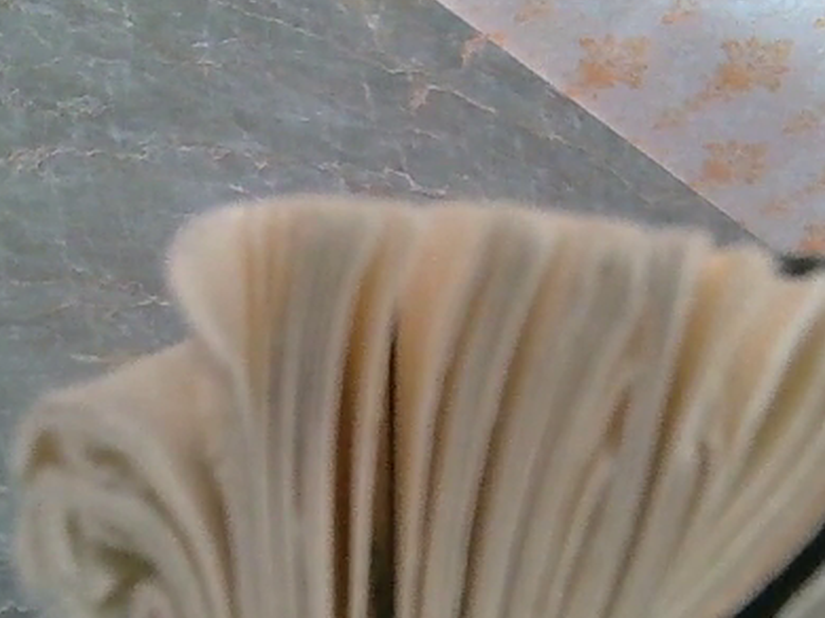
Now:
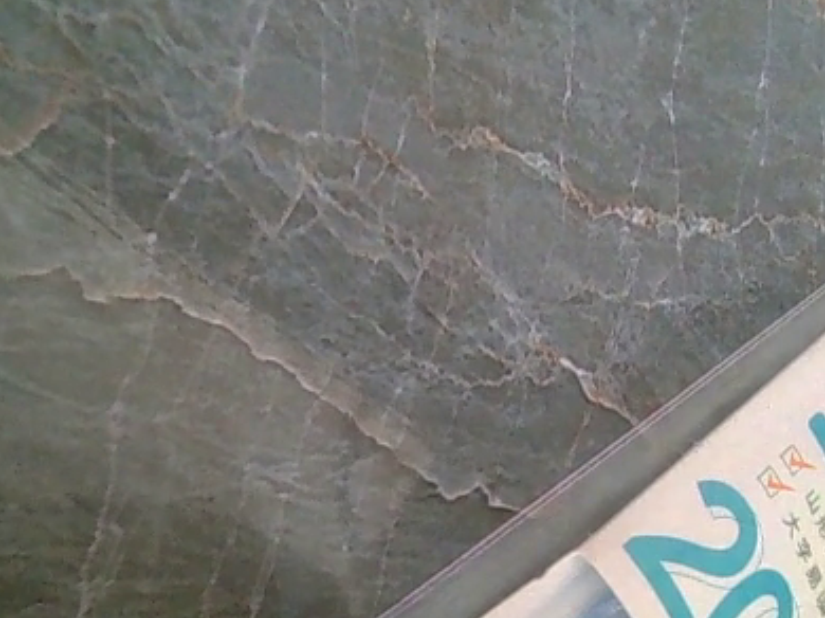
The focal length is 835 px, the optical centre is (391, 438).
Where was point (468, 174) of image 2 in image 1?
out of view
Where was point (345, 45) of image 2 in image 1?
out of view
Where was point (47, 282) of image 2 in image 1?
out of view
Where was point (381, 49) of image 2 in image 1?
out of view
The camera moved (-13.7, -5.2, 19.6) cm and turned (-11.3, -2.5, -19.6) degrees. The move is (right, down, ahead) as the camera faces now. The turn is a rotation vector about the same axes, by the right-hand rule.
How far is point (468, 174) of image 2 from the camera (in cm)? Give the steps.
Same point in image 1: out of view, so can't triangulate
Depth ≈ 10.1 cm
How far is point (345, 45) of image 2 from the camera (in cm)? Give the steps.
Same point in image 1: out of view, so can't triangulate
Depth ≈ 8.9 cm
